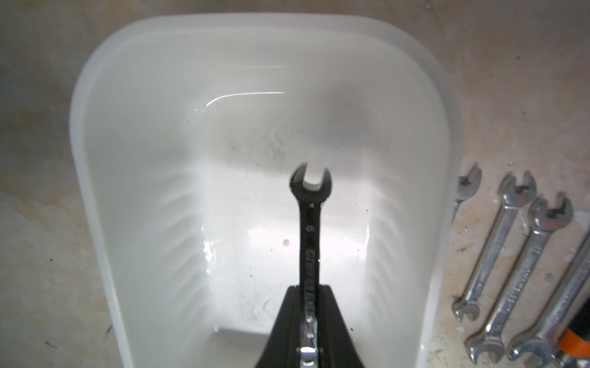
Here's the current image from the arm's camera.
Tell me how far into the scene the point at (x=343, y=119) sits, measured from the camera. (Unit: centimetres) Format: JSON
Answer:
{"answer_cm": 14.2}
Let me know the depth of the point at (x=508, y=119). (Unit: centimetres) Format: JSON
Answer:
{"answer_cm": 14.3}
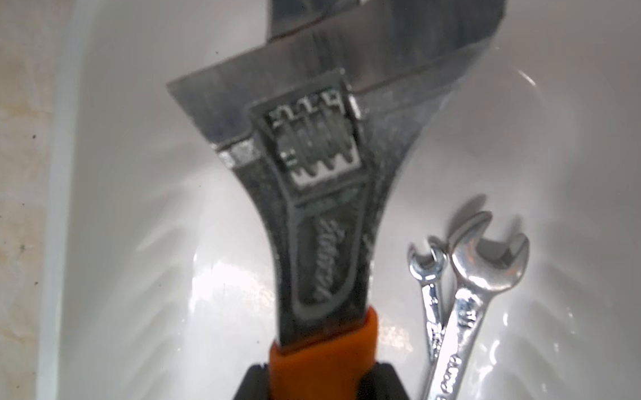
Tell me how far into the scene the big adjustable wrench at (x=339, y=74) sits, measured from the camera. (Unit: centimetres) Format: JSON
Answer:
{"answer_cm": 6.3}
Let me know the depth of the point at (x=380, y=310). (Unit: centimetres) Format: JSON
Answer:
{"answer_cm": 15.7}
